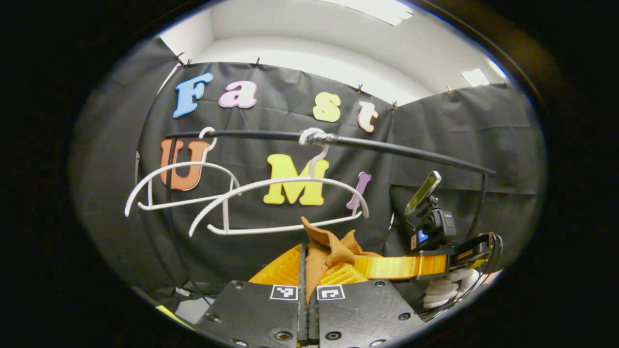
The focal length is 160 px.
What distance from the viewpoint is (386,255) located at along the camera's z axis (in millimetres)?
968

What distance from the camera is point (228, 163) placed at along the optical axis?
0.69 m

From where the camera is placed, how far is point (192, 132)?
0.29m

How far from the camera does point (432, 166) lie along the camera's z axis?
0.83 metres

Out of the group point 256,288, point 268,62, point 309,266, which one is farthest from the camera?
point 268,62

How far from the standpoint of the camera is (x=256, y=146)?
0.74m

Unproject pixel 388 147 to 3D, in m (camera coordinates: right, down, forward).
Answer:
(0.120, -0.054, 0.227)

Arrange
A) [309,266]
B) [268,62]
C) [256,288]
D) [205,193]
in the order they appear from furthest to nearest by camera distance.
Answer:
[268,62]
[205,193]
[309,266]
[256,288]

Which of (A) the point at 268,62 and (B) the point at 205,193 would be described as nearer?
(B) the point at 205,193

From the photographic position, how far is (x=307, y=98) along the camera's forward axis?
82.8 cm

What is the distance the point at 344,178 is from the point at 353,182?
65mm

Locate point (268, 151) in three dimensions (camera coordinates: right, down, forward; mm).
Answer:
(-224, -150, 761)

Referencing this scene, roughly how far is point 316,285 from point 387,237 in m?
1.21

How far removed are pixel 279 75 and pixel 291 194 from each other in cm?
83.0

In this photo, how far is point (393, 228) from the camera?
0.98m

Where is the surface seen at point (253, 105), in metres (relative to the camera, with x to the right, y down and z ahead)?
(-0.325, -0.445, 0.724)

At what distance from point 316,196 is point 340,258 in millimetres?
750

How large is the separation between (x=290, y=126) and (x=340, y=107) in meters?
0.37

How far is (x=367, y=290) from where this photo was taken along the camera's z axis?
0.06m

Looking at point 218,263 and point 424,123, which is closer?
point 218,263

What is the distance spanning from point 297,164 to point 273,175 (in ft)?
0.47

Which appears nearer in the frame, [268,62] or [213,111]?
[213,111]

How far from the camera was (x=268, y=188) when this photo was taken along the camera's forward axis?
75.8 centimetres
